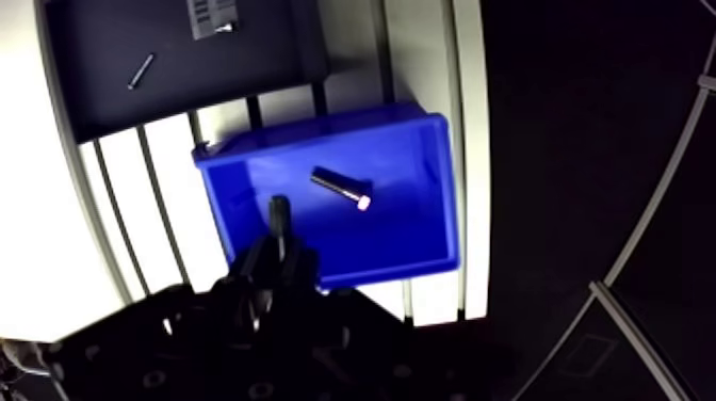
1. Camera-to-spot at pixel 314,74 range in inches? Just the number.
10.0
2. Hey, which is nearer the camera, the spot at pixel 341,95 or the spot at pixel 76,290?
spot at pixel 341,95
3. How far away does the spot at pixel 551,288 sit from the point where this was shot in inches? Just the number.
56.9
